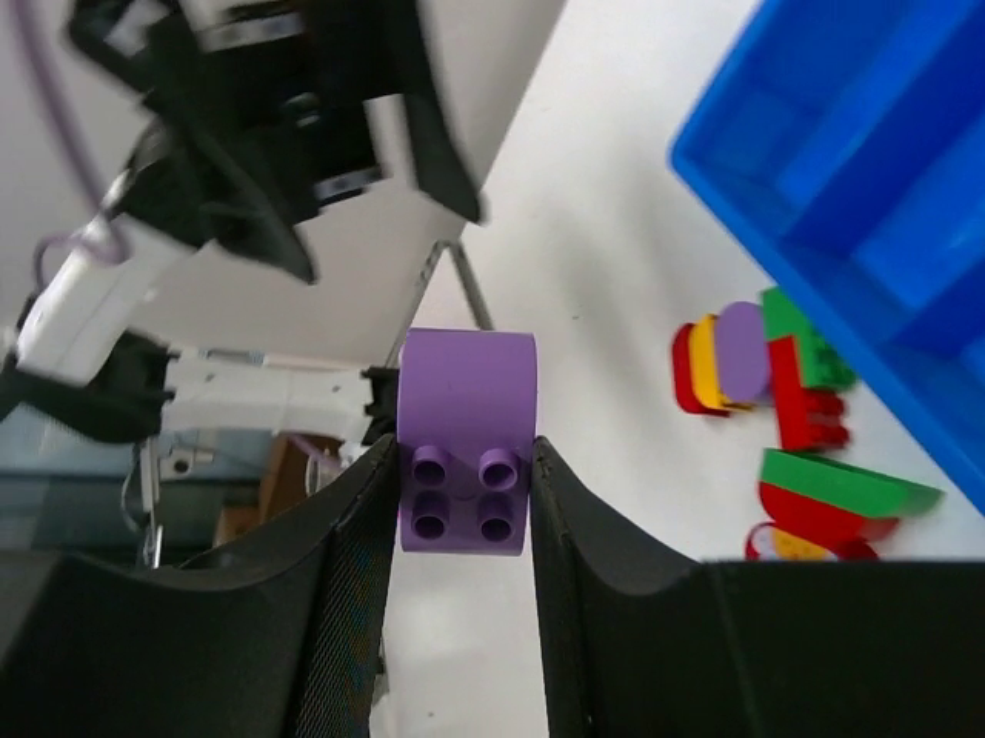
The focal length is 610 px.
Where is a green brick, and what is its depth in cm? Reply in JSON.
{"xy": [867, 492], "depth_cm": 28.9}
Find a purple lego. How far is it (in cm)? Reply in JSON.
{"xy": [467, 406], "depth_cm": 13.6}
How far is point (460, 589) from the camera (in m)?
0.734
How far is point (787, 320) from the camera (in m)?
0.338
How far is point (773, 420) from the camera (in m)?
0.375
